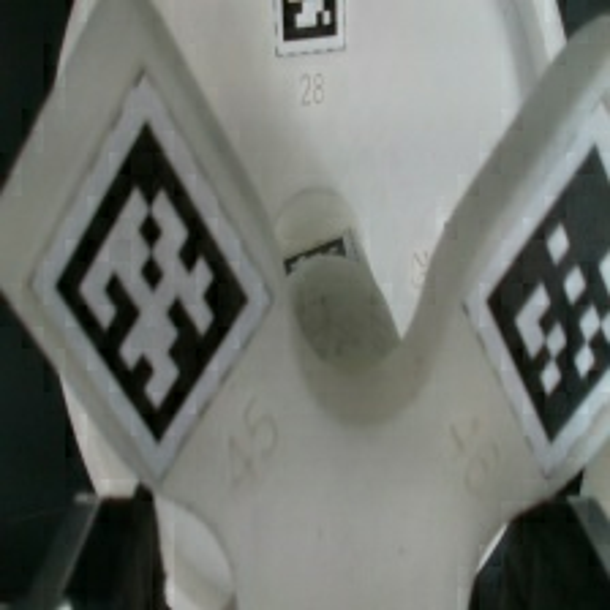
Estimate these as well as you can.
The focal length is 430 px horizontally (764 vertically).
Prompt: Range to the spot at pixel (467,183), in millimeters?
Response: It's 172mm away.

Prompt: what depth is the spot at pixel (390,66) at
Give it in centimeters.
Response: Estimated at 16.2cm.

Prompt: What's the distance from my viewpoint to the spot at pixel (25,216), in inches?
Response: Depth: 2.3in.

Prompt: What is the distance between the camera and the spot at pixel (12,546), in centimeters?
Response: Looks like 19.7cm.

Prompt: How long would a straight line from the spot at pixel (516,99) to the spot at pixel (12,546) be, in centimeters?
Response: ~24.3cm

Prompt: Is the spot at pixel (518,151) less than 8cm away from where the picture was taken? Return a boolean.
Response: True

